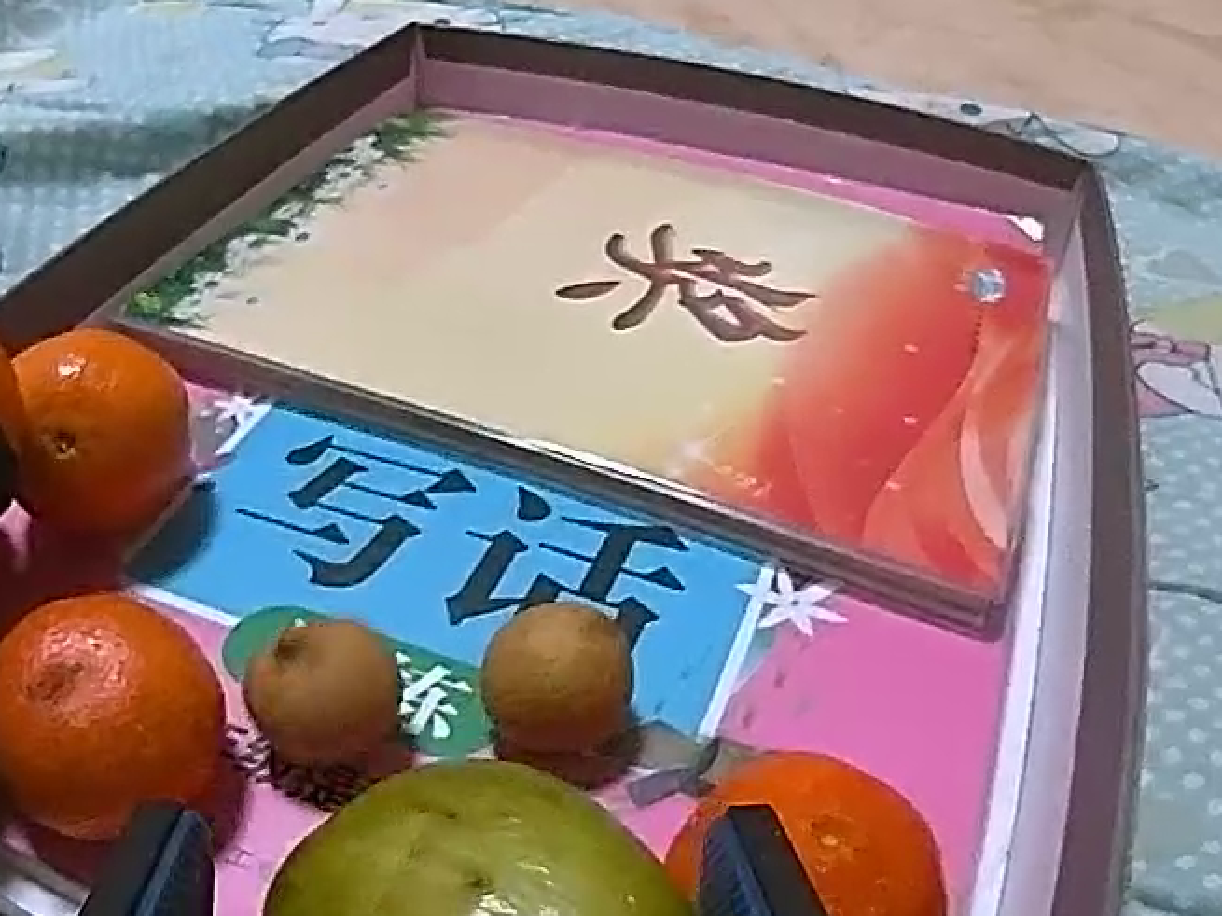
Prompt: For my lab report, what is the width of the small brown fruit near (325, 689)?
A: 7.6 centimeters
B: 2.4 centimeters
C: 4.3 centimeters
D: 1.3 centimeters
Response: B

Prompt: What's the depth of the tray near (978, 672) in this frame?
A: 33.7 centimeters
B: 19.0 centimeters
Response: B

